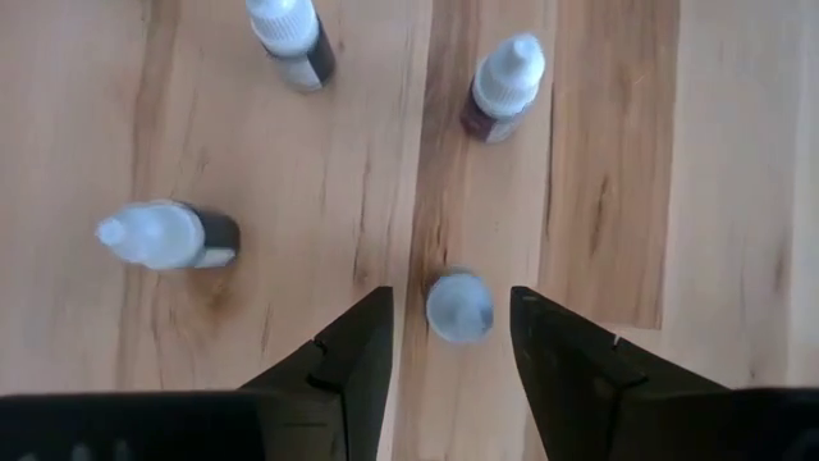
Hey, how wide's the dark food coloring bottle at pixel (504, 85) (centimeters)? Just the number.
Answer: 1.7
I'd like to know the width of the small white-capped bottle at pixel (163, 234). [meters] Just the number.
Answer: 0.017
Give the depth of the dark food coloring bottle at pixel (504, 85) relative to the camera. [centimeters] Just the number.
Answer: 10.4
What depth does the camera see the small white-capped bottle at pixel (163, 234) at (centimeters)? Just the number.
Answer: 10.0
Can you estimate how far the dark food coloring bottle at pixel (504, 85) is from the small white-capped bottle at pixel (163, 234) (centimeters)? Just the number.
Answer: 9.2
